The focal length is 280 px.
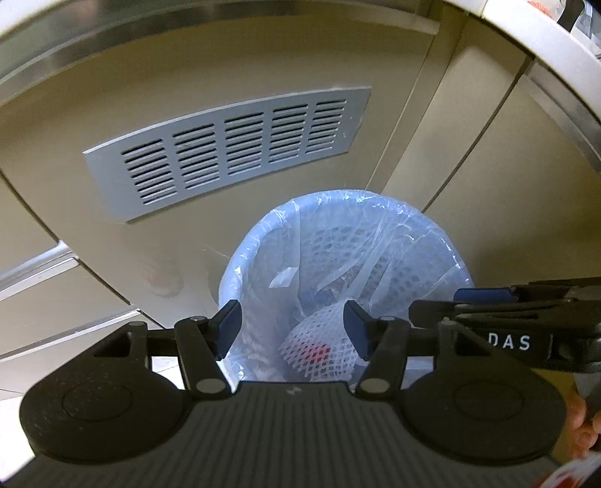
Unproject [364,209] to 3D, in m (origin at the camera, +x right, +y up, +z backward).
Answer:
(0.074, 0.031, -0.283)

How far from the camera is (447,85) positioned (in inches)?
9.12

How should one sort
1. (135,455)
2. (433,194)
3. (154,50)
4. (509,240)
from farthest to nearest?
(433,194)
(509,240)
(154,50)
(135,455)

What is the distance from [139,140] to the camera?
6.17 inches

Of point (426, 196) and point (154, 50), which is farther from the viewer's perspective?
point (426, 196)

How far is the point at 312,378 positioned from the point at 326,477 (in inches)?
12.87

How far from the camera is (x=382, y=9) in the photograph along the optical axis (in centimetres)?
13.7

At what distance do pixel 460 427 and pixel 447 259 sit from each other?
0.846ft

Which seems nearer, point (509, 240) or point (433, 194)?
point (509, 240)

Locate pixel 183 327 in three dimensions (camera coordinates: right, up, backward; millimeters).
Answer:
(-40, -32, -95)

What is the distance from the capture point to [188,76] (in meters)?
0.137

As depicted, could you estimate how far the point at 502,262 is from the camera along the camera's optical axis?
0.808ft

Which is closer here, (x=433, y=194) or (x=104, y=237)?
(x=104, y=237)

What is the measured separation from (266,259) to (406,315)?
0.184 metres

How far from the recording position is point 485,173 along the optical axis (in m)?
0.235

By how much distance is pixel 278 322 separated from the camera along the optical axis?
34.9cm

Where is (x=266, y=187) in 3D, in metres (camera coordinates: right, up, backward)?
(-0.026, 0.051, -0.269)

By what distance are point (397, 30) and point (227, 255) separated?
0.304 metres

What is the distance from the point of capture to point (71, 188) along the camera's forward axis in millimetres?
152

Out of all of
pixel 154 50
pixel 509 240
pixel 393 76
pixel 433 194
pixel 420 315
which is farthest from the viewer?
pixel 433 194

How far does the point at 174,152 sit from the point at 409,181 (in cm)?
29.4

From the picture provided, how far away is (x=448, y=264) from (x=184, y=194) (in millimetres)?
266

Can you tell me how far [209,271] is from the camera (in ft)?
1.176
